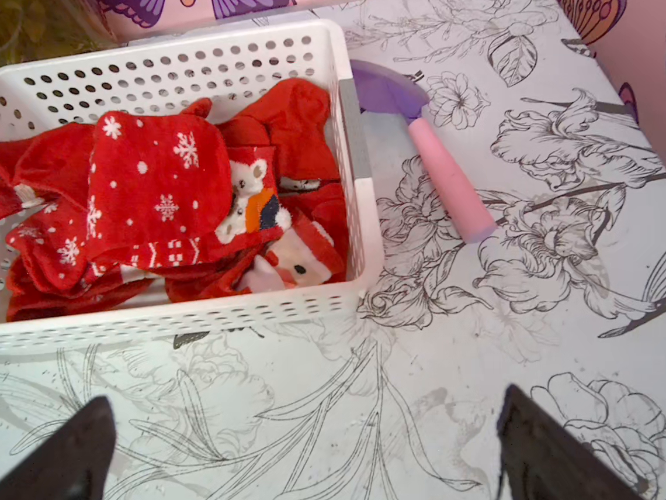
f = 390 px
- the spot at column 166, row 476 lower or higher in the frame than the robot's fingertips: Lower.
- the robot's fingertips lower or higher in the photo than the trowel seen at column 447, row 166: Lower.
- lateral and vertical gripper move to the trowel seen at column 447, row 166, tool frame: Right by 10.7 centimetres, then down by 3.0 centimetres.
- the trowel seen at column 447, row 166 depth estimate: 30.2 centimetres.
